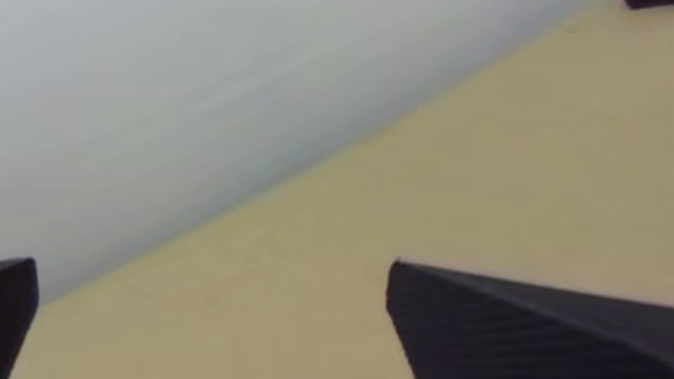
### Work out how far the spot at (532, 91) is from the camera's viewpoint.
48.4 centimeters

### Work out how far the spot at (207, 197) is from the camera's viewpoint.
62.3 centimeters

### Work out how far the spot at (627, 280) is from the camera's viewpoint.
25.7 centimeters

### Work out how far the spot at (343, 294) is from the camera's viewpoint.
34.0 centimeters

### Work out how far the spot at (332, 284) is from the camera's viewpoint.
35.1 centimeters

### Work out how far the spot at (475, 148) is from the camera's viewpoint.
43.4 centimeters

